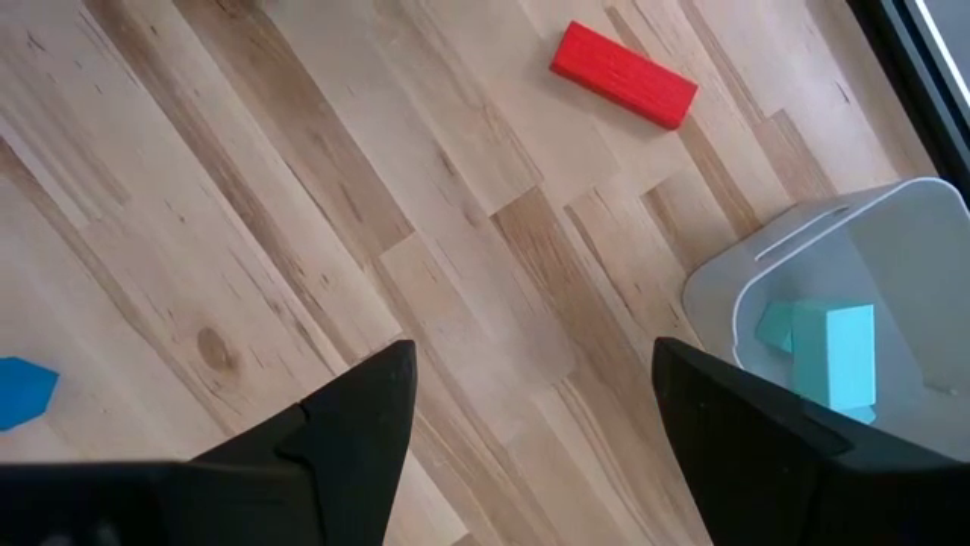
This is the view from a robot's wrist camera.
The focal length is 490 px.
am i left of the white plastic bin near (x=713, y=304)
Yes.
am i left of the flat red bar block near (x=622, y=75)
Yes.
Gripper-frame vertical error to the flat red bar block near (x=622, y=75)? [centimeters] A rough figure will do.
6 up
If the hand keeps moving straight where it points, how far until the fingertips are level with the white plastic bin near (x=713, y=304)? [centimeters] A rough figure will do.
16
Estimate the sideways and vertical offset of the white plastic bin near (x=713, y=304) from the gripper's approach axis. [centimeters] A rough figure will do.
11 right and 6 down
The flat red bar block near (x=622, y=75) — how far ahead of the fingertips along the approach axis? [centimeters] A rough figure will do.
23
